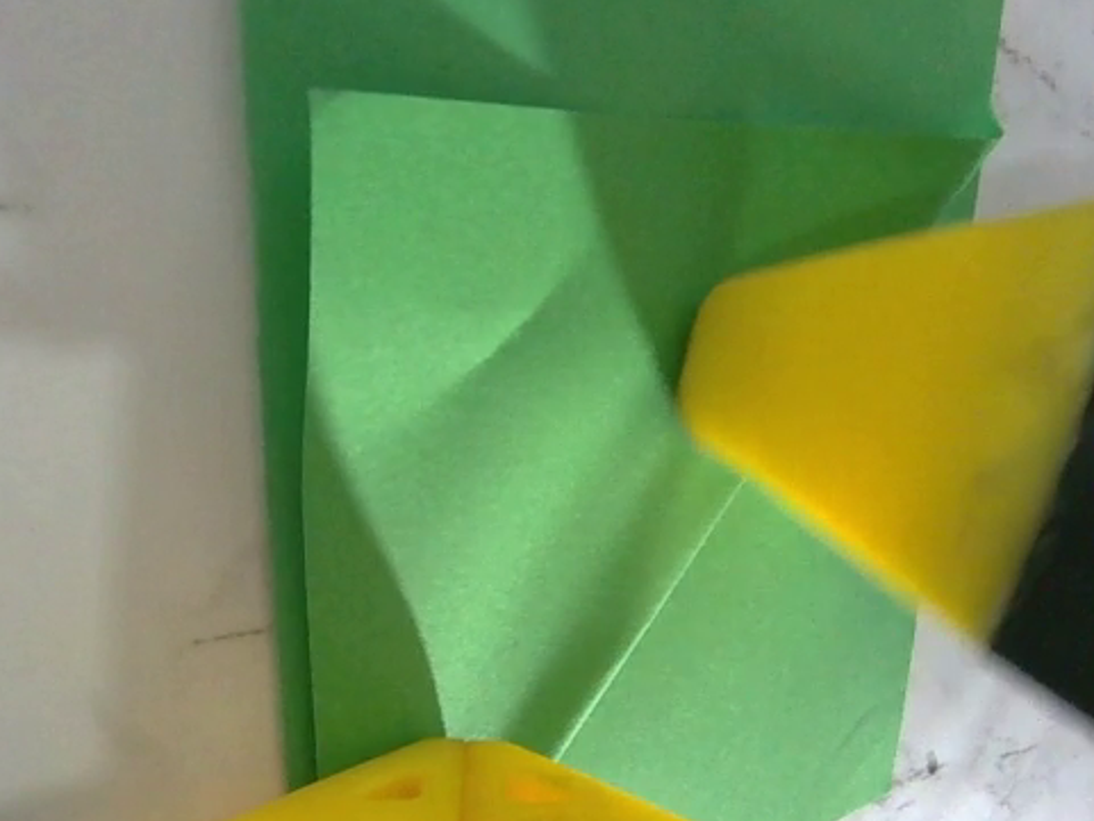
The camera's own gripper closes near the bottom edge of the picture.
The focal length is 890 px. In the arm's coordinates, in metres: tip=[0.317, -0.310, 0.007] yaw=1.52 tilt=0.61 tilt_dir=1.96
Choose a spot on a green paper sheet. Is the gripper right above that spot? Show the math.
Green paper sheet: at (542, 576)
Spot straight below the gripper: (460, 792)
Offset right in the picture ≈ 0.008 m
Offset up in the picture ≈ 0.023 m
Picture right, in the arm's axes = (cos(yaw), sin(yaw)) = (cos(1.52), sin(1.52)) = (0.051, 0.999)
Picture up, in the arm's axes = (-sin(yaw), cos(yaw)) = (-0.999, 0.051)
Move = offset right × picture right + offset up × picture up = 0.008 × (0.051, 0.999) + 0.023 × (-0.999, 0.051) = (-0.023, 0.009) m
Goal = tip + move = (0.317, -0.310) + (-0.023, 0.009) = (0.294, -0.301) m
Distance to move = √((-0.023)² + 0.009²) = 0.025 m
Lined up (within 0.02 m)? 0.025 ≥ 0.02, so no
